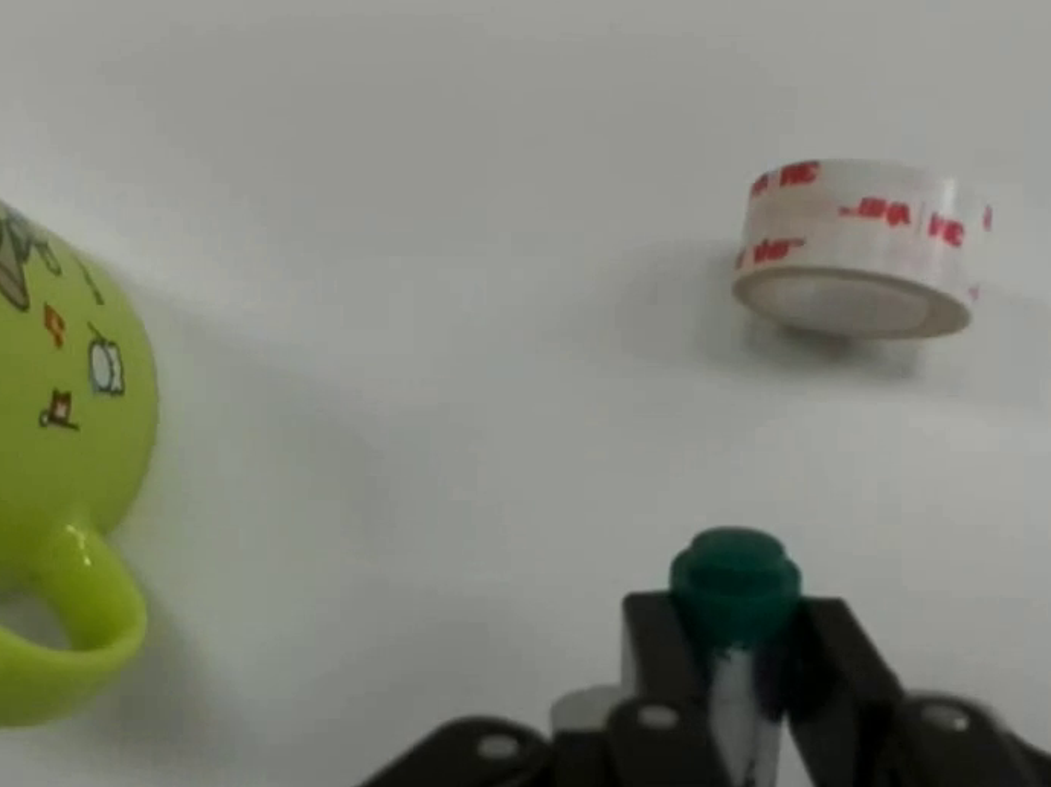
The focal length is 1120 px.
Would you say the red-and-white tape roll is wider than 3in? True or false?
Answer: false
Estimate how far from the lens the red-and-white tape roll is. I need it in inches.
Answer: about 7.3in
